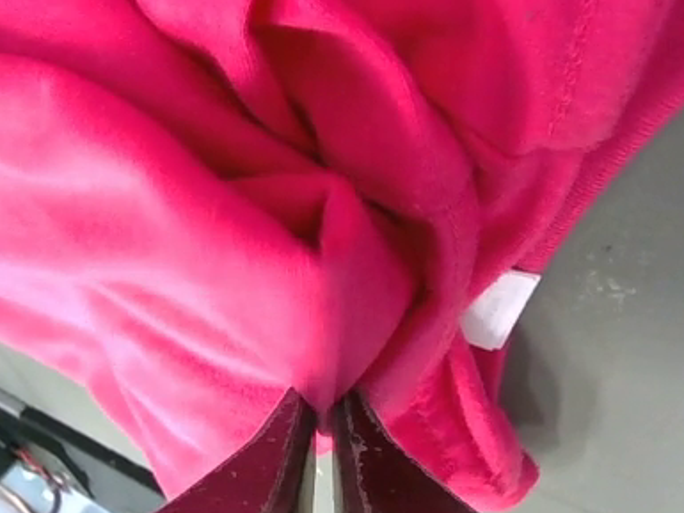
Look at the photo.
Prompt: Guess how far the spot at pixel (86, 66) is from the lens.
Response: Roughly 115 millimeters

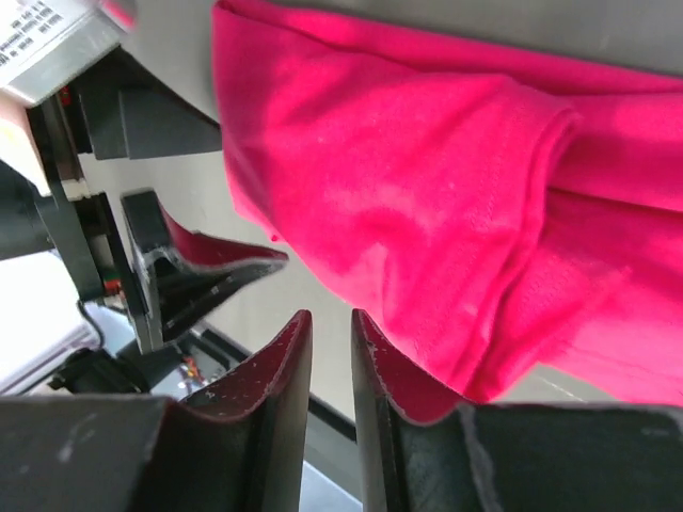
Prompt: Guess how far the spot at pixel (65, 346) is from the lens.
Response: Roughly 781 millimeters

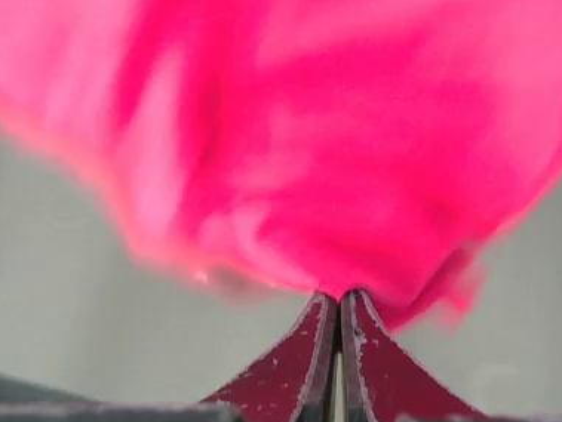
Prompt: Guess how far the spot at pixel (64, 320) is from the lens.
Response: Roughly 536 millimeters

